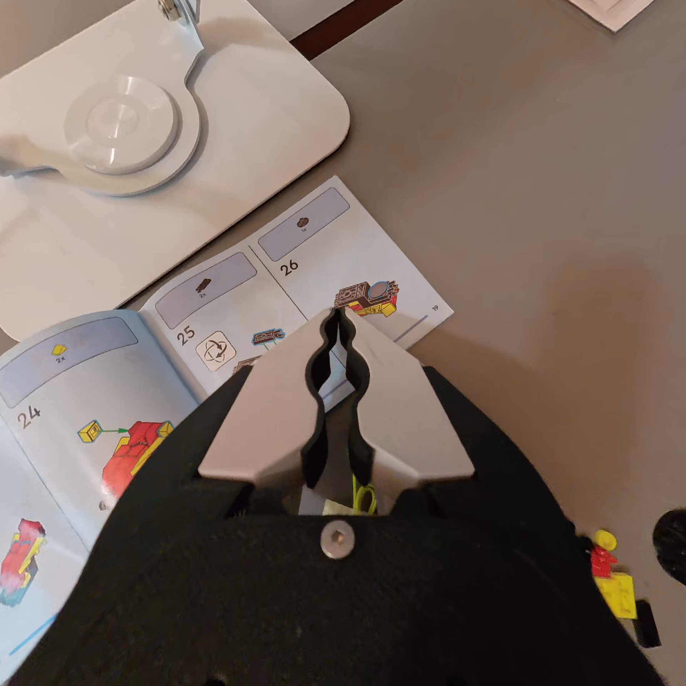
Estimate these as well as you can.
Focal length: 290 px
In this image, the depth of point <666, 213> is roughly 16.3 centimetres.
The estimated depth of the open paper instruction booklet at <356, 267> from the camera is 15.8 centimetres.
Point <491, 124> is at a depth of 17.4 centimetres.
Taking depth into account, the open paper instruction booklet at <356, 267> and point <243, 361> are 7.8 centimetres apart.
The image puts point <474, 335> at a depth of 15.2 centimetres.
